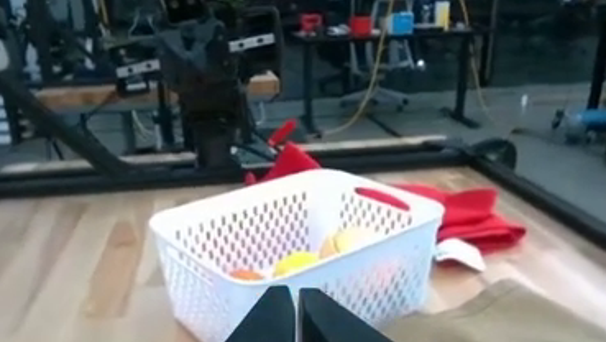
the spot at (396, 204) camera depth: 18 in
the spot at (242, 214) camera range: 18 in
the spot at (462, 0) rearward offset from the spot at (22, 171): 131 in
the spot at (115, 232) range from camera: 23 in
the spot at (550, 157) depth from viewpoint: 145 in
